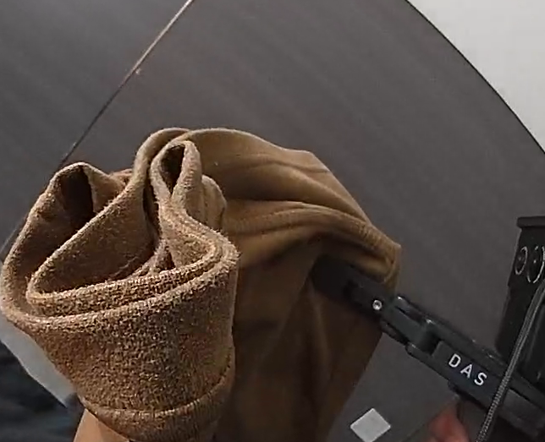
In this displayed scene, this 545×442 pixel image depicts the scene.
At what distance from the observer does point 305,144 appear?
1.149 meters

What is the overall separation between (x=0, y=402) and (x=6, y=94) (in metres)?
0.967

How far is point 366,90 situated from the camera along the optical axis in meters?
1.120

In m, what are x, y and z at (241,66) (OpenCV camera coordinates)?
(-0.059, -0.339, 1.109)

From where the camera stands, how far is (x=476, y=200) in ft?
3.844

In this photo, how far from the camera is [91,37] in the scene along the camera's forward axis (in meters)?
1.089

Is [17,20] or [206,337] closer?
[206,337]

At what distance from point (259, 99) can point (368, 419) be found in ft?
2.740

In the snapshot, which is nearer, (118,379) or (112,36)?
(118,379)

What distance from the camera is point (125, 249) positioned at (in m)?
0.098

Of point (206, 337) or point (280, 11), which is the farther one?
point (280, 11)

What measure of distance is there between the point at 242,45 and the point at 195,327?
3.585ft

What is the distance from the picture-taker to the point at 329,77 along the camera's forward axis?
1.115 metres

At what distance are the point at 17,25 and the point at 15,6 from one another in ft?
0.166

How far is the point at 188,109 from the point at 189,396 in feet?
3.587

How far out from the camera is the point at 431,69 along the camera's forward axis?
1.108m

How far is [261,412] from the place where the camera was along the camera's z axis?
0.441 ft

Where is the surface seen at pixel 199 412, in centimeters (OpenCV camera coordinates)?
(-1.3, 3.5, 8.9)

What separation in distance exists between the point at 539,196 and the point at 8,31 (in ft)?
4.385

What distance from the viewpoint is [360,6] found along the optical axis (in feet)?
3.538

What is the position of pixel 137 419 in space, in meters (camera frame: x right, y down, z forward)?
(-0.023, 0.036, 0.086)
